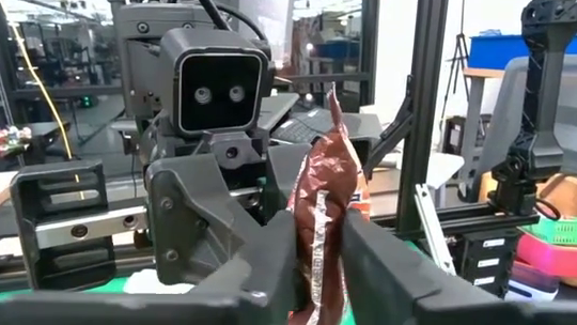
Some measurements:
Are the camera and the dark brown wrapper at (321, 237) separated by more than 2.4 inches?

Yes

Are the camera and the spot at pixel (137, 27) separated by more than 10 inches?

No

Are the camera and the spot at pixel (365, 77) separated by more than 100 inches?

Yes

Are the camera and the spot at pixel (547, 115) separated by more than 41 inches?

No

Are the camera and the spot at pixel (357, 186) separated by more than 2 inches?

Yes

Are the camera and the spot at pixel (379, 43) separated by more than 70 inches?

Yes

